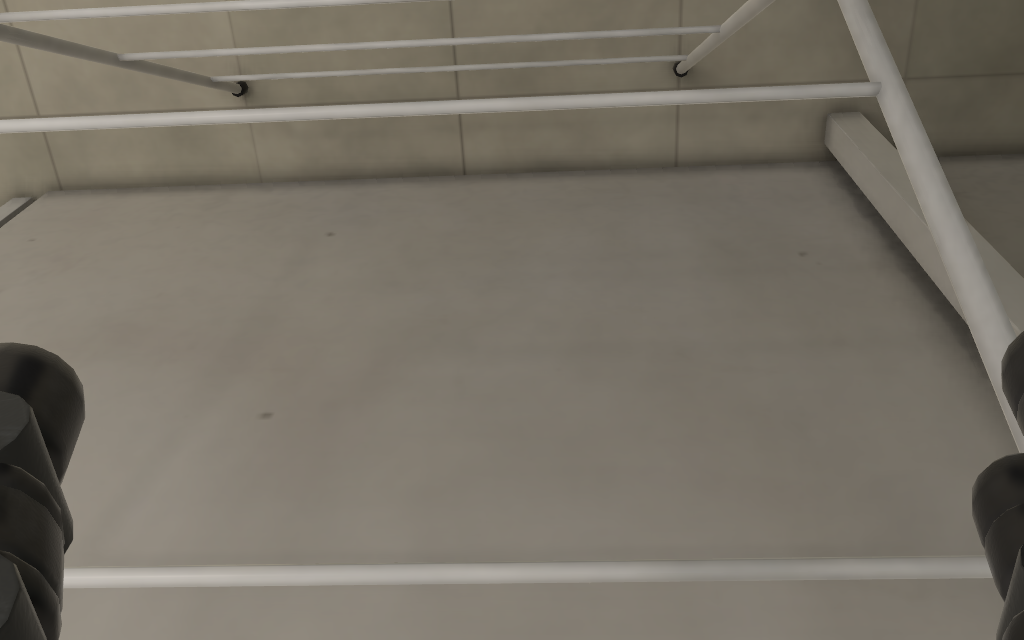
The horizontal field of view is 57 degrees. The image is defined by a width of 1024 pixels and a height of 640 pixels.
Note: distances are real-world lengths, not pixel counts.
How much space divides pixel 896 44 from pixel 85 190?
3.791ft

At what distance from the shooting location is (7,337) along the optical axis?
98.5 centimetres

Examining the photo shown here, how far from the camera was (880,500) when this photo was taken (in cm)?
68.6

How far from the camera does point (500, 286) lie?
1026 mm

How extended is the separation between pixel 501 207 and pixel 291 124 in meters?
0.336

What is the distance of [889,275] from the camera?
998mm

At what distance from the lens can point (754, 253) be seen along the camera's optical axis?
1.063 metres

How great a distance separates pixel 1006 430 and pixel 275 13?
3.277 ft

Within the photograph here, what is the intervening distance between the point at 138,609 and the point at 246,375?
0.971 feet

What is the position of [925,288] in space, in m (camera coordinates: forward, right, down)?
(0.968, 0.428, -0.033)

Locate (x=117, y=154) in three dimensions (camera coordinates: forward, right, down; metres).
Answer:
(1.350, -0.569, -0.239)

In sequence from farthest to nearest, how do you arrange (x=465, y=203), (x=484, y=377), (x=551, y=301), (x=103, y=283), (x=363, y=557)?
(x=465, y=203) → (x=103, y=283) → (x=551, y=301) → (x=484, y=377) → (x=363, y=557)

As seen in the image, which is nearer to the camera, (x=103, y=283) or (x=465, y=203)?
(x=103, y=283)

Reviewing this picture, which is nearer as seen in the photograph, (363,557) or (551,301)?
(363,557)

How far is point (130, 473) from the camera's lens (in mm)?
765

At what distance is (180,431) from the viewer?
0.814 meters

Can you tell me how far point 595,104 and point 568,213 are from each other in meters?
0.745

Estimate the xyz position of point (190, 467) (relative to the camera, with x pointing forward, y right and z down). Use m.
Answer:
(0.767, -0.264, 0.121)

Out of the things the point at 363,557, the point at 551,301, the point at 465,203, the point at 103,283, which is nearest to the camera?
the point at 363,557

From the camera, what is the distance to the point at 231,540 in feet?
2.252

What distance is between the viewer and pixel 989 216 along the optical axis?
43.98 inches

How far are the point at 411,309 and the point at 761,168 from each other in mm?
585
